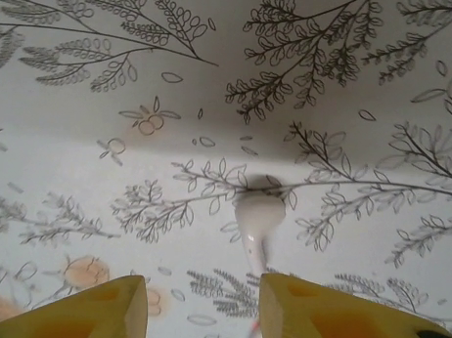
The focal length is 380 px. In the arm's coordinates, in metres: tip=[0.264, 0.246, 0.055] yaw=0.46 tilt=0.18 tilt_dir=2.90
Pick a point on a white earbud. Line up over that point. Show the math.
White earbud: pixel (259, 214)
Where the gripper would land: (217, 209)
Offset right in the image: about 0.014 m
Offset up in the image: about -0.001 m
Image right, in the arm's axes = (cos(yaw), sin(yaw)) = (cos(0.46), sin(0.46)) = (0.896, 0.444)
Image up, in the arm's axes = (-sin(yaw), cos(yaw)) = (-0.444, 0.896)
Move = offset right * image right + offset up * image up = 0.014 * (0.896, 0.444) + (-0.001) * (-0.444, 0.896) = (0.013, 0.005) m
New position = tip + move = (0.264, 0.246) + (0.013, 0.005) = (0.277, 0.251) m
Length of the move = sqrt(0.013^2 + 0.005^2) = 0.014 m
Lined up already (within 0.02 m)? 0.014 < 0.02, so yes
